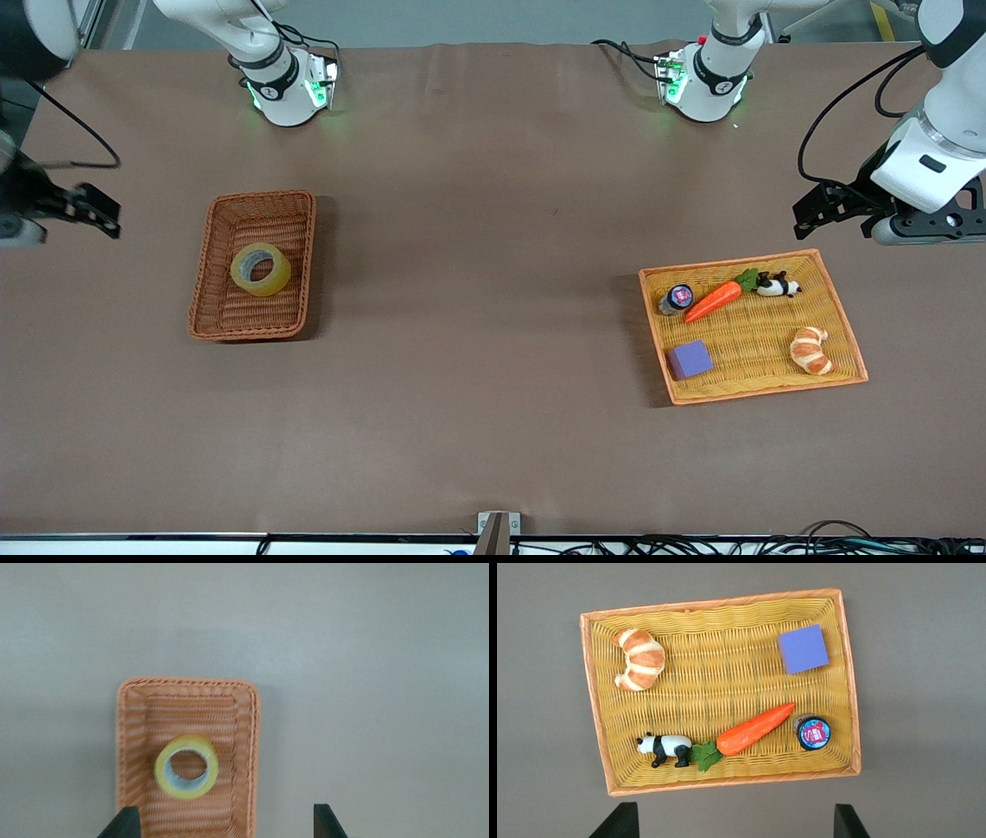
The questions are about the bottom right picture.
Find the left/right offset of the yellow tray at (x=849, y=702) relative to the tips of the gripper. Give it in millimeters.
Something like 148 millimeters to the right.
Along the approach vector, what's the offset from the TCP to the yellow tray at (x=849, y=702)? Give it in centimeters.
I'd say 33.9 centimeters.
